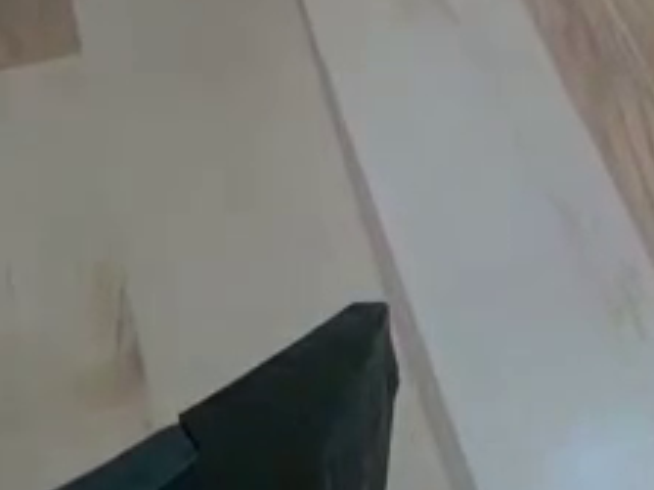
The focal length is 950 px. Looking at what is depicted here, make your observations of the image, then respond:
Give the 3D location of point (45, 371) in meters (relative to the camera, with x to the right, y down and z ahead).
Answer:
(-0.043, 0.020, 0.166)

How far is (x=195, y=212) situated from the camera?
0.177 m

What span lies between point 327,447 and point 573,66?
12.6cm

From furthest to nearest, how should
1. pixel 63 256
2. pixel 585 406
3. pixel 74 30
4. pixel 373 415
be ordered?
pixel 74 30 → pixel 63 256 → pixel 585 406 → pixel 373 415

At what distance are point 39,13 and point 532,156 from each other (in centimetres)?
10.3

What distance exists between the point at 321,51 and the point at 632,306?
0.262ft

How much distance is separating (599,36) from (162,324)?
0.102 meters

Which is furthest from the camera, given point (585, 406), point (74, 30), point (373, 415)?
point (74, 30)

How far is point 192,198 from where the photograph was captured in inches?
7.04

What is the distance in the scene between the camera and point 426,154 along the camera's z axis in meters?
0.179

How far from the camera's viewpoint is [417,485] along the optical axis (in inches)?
5.94

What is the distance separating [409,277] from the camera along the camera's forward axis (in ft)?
0.550

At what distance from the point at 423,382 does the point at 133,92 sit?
0.081 m

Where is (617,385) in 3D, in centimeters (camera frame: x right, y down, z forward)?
(4.8, 2.4, 15.4)

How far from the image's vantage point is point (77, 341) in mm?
168

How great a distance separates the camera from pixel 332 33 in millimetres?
195

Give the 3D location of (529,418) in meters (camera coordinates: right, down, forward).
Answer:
(0.033, 0.028, 0.154)

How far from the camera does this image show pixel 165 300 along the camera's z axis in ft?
0.557

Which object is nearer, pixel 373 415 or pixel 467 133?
pixel 373 415

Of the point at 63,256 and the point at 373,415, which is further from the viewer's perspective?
the point at 63,256

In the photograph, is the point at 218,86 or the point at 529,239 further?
the point at 218,86

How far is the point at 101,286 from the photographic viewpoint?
6.78 inches
